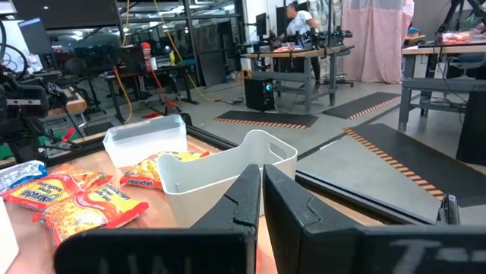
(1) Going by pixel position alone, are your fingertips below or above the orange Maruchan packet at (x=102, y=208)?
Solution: In the picture, the fingertips are above the orange Maruchan packet at (x=102, y=208).
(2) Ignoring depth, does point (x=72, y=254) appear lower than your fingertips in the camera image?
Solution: Yes.
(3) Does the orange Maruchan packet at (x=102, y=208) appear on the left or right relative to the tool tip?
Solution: Left, I think.
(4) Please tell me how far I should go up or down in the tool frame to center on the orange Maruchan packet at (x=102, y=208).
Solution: The gripper should go 16.2 cm down.
